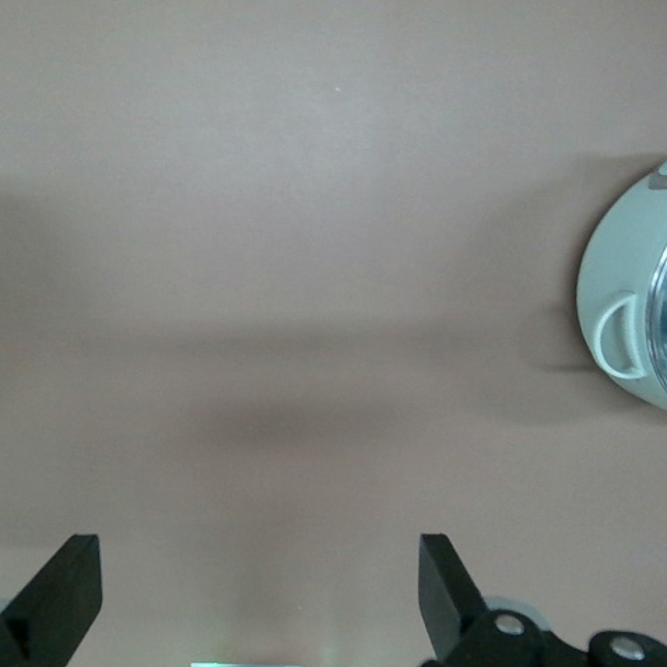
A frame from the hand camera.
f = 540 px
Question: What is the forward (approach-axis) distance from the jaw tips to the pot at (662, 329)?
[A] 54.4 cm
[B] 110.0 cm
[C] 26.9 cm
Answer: C

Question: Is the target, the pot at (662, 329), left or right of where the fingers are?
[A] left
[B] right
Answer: B

